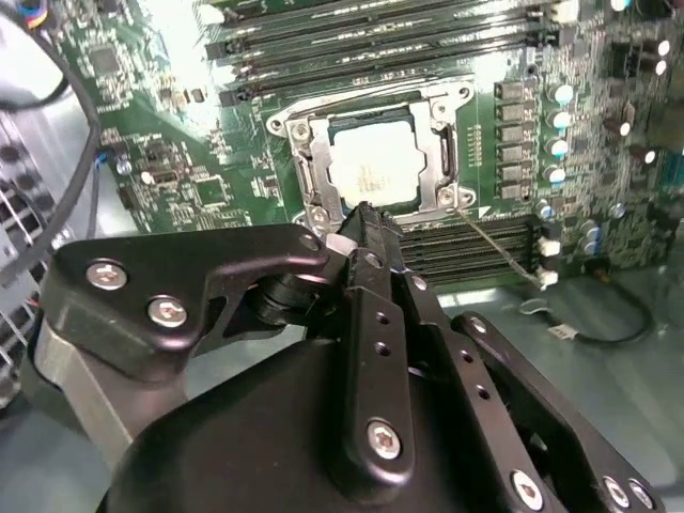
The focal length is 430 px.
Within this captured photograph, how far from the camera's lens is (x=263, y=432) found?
62 mm

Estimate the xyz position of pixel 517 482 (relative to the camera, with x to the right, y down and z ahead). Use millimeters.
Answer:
(28, 35, 65)

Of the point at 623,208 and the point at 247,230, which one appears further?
the point at 623,208

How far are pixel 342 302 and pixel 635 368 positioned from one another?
173 millimetres

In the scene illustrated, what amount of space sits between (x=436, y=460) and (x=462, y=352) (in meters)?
0.028

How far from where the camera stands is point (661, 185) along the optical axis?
0.224 metres

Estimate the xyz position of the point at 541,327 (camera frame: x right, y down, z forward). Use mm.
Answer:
(111, 40, 232)

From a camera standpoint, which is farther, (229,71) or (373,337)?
(229,71)

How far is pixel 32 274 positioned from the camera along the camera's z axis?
0.801 ft

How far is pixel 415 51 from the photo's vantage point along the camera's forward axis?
19.5cm

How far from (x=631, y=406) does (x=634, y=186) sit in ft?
0.380

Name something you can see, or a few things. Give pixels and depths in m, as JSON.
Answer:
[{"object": "green board", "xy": [181, 160], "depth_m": 0.226}]

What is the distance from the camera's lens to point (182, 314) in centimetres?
7.0

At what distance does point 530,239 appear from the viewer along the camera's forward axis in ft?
0.763

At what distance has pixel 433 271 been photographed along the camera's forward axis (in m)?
0.254

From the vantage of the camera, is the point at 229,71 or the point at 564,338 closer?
the point at 229,71

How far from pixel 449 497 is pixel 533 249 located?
19.3 centimetres

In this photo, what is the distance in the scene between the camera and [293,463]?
60 millimetres
